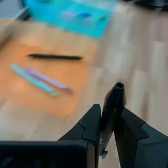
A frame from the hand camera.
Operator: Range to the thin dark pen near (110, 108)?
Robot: 8.2 centimeters
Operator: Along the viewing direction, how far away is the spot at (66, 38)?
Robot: 46.3 centimeters
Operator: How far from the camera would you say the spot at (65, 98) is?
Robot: 35.0 centimeters
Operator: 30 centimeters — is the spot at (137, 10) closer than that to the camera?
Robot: nope
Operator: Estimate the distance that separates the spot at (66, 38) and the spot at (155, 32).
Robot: 30.9 centimeters
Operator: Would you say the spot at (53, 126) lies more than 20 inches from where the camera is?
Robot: nope
